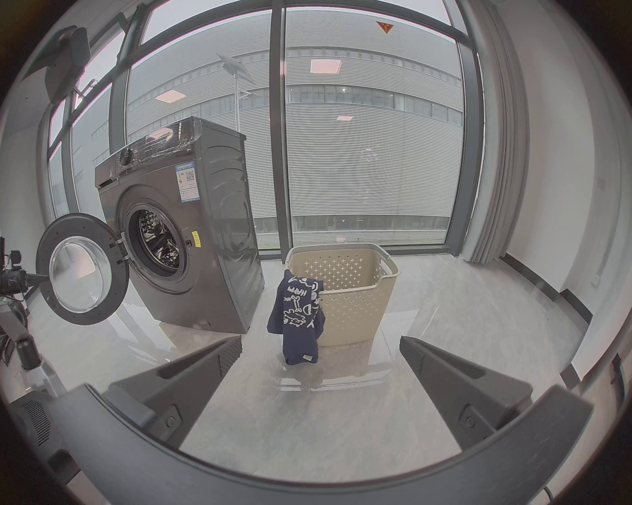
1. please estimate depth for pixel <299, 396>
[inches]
About 18.6 in
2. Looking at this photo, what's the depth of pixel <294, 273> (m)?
About 0.711 m
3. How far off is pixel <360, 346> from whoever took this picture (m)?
About 0.650 m
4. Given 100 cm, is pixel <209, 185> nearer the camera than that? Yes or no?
Yes
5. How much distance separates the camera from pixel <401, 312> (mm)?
About 804 mm
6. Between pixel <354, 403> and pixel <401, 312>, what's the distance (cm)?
About 51.5 cm
